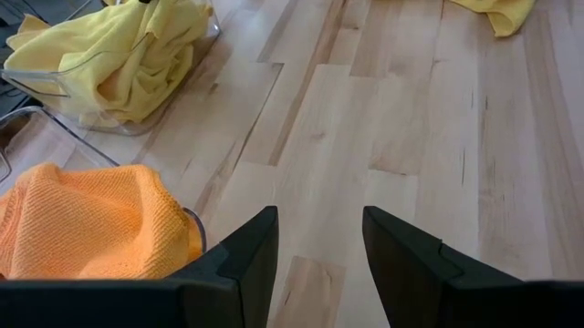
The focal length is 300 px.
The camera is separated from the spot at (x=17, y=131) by 42cm.
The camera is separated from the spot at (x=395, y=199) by 25cm.
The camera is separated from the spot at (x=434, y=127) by 28cm.
